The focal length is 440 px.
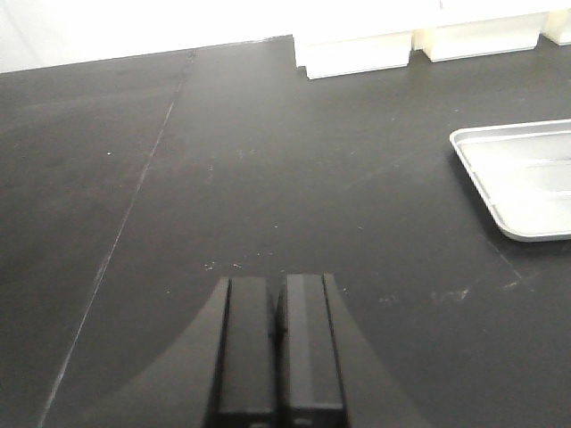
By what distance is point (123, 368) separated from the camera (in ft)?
0.876

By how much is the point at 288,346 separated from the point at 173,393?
0.079 feet

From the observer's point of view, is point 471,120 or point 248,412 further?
point 471,120

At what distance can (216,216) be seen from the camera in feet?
1.219

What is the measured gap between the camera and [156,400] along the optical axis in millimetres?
67

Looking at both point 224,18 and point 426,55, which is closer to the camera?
point 426,55

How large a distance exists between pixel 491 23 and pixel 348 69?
0.568 ft

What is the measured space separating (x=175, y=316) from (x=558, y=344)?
0.227 m

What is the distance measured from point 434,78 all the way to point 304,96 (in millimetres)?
156

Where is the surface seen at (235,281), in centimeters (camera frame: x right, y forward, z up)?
(-1.1, 10.9, -2.2)

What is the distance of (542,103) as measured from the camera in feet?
1.451

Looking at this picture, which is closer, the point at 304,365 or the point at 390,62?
the point at 304,365

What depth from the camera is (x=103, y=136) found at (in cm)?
53.0

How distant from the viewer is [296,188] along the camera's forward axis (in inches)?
15.25

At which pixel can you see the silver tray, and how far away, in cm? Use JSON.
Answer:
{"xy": [526, 178], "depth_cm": 34.7}

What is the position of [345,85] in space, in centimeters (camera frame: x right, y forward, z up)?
(8.5, 54.8, 13.6)

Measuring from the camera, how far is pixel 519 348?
0.241 metres

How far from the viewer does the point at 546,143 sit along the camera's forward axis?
0.381 m
